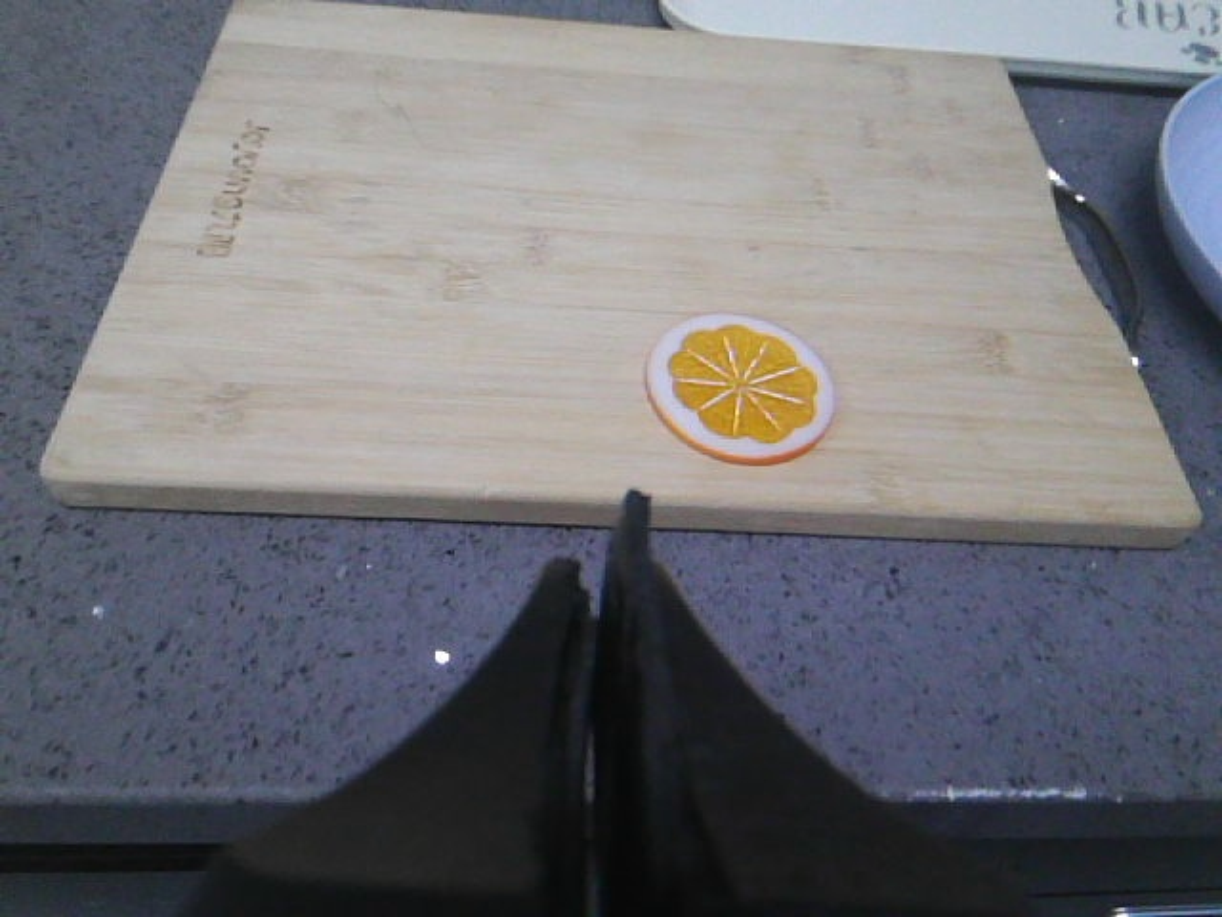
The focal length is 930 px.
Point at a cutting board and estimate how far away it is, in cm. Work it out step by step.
Pixel: (426, 237)
Edge pixels: (133, 251), (1089, 288)
Span in pixels = sqrt((1089 - 133)**2 + (288 - 251)**2) = 957 px
Physical span ~ 32.4 cm
Distance = focal length * physical span / span in pixels = 930 * 32.4 / 957 = 31.5 cm
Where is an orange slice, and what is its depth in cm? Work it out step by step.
Pixel: (736, 383)
Edge pixels: (649, 358), (830, 419)
Span in pixels = sqrt((830 - 649)**2 + (419 - 358)**2) = 191 px
Physical span ~ 5.8 cm
Distance = focal length * physical span / span in pixels = 930 * 5.8 / 191 = 28.2 cm
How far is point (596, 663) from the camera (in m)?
0.118
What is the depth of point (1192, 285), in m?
0.364
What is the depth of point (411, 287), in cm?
30.5
